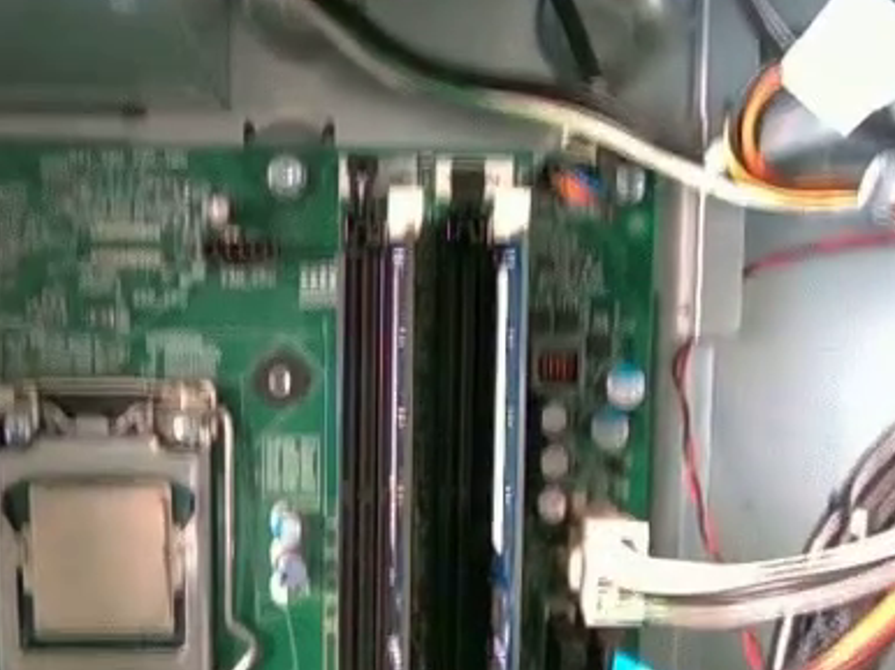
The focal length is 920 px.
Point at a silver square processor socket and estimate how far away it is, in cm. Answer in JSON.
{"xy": [103, 580], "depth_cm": 19.6}
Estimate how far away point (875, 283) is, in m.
0.214
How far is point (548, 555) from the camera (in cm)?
19.4
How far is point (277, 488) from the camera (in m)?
0.201
